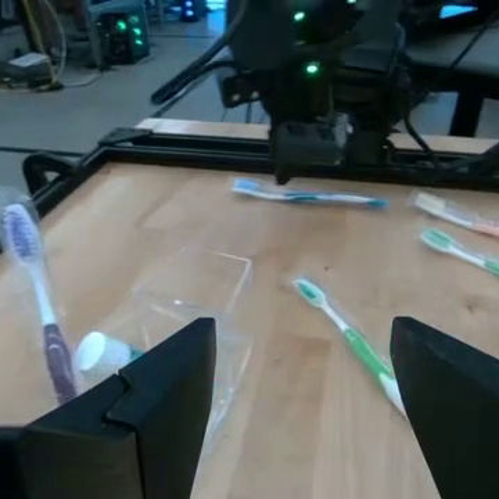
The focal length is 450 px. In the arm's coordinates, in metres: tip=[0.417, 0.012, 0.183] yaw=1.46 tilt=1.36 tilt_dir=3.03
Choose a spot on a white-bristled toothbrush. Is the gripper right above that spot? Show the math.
White-bristled toothbrush: at (17, 223)
Spot straight below the gripper: below the image
Offset right in the image: about -0.129 m
Offset up in the image: about 0.109 m
Image right, in the arm's axes = (cos(yaw), sin(yaw)) = (cos(1.46), sin(1.46)) = (0.111, 0.994)
Image up, in the arm's axes = (-sin(yaw), cos(yaw)) = (-0.994, 0.111)
Move = offset right * image right + offset up * image up = -0.129 * (0.111, 0.994) + 0.109 * (-0.994, 0.111) = (-0.123, -0.116) m
New position = tip + move = (0.417, 0.012) + (-0.123, -0.116) = (0.294, -0.104) m
Length of the move = sqrt((-0.123)^2 + (-0.116)^2) = 0.169 m
Lined up (within 0.02 m)? 0.169 >= 0.02, so no
